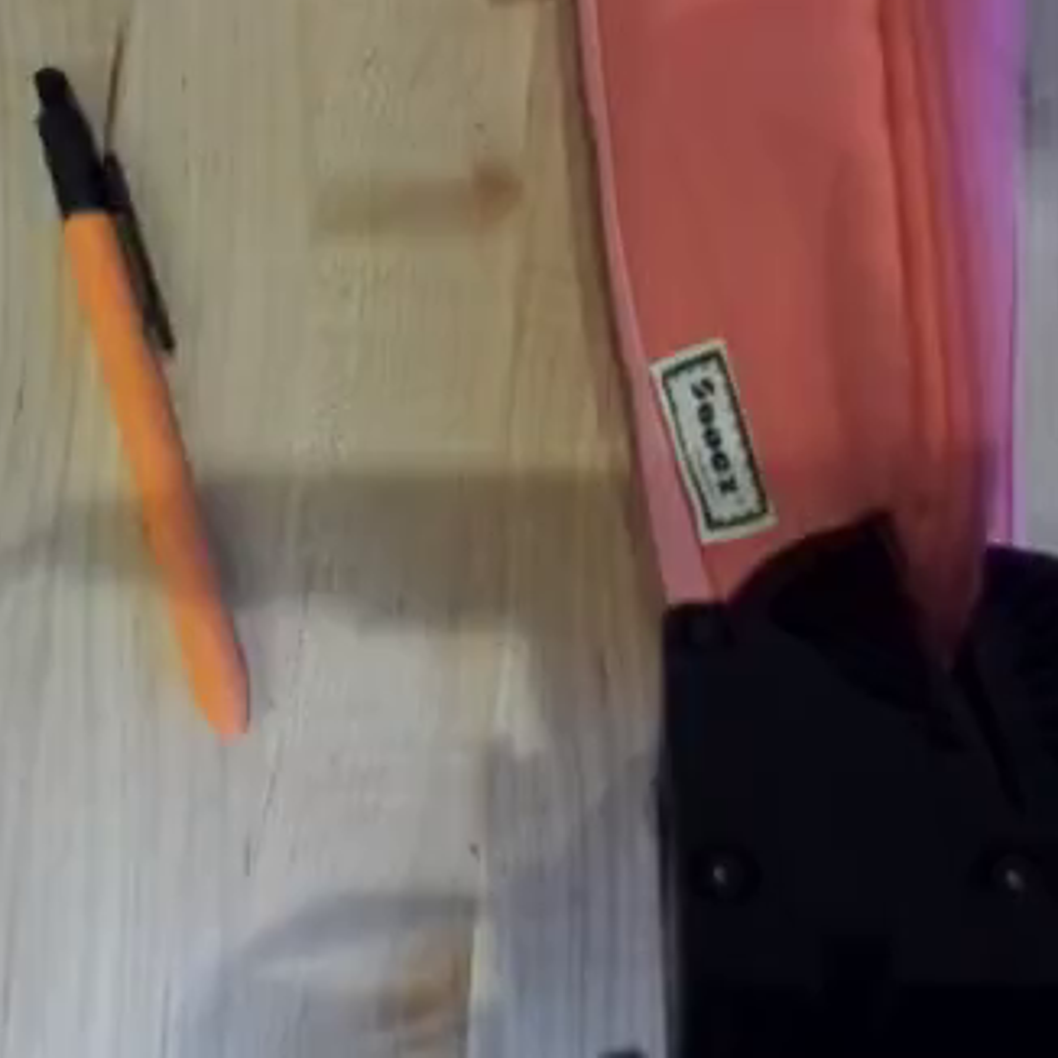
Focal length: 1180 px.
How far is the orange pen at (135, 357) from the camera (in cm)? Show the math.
True span ≈ 14.6 cm
Opposite edges: (54, 69), (242, 731)
Span in the image = √((242 - 54)² + (731 - 69)²) = 688 px
Distance = focal length · true span / span in the image = 1180 · 14.6 / 688 = 25.0 cm
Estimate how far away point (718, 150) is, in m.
0.20
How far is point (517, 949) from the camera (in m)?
0.25
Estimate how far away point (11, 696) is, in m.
0.24
